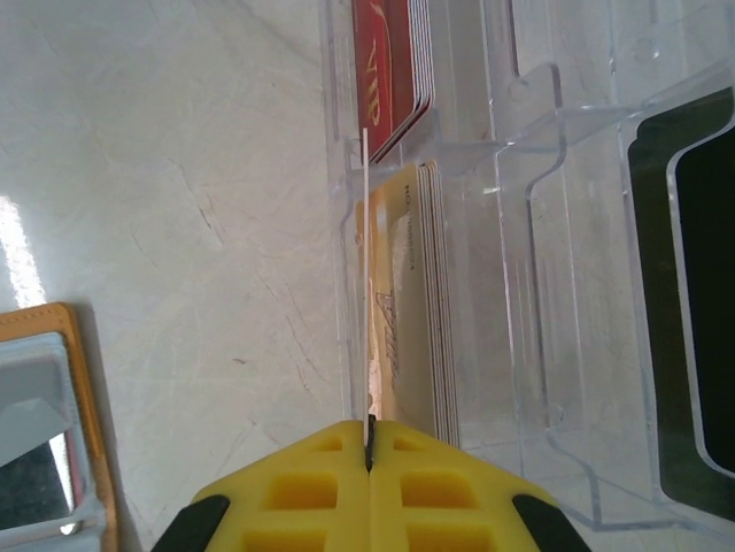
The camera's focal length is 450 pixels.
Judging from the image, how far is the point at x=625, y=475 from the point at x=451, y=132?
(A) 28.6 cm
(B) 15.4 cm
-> (B)
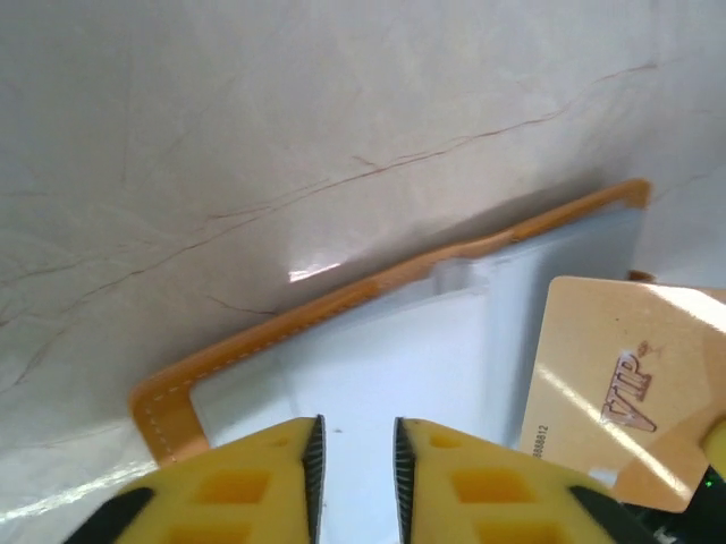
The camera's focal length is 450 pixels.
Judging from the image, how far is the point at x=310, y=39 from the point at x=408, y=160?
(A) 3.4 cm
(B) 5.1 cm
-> (A)
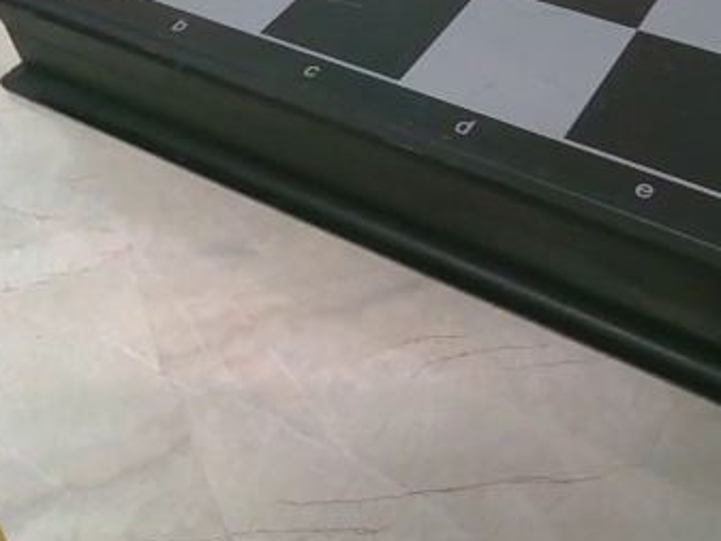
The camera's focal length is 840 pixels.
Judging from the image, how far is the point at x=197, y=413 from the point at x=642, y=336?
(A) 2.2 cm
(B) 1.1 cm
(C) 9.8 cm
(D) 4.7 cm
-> (C)
